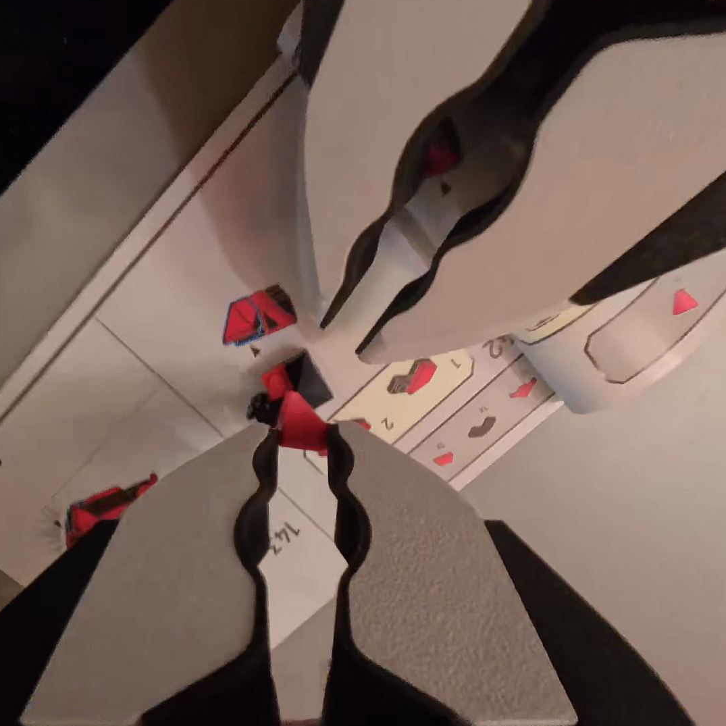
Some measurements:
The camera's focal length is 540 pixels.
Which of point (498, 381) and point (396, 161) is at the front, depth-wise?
point (396, 161)
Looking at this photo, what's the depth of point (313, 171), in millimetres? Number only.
118
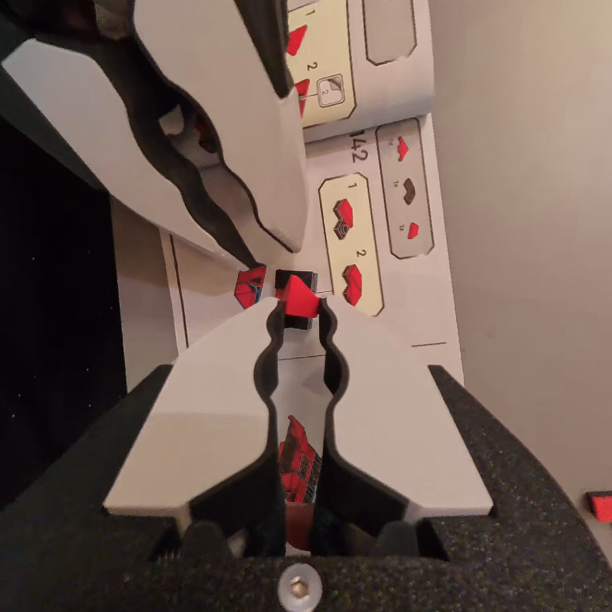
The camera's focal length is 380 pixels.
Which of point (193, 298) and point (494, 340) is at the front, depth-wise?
point (494, 340)
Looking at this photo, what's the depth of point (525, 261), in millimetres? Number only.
143
